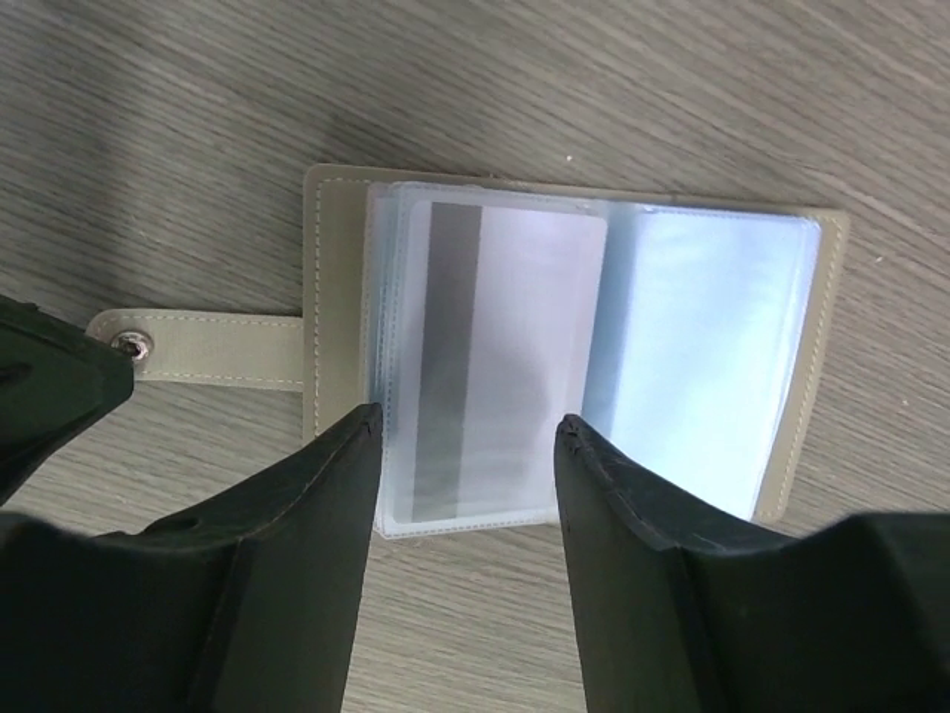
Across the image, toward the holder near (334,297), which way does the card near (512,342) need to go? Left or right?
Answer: left
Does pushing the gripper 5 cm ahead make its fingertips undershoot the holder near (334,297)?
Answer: No
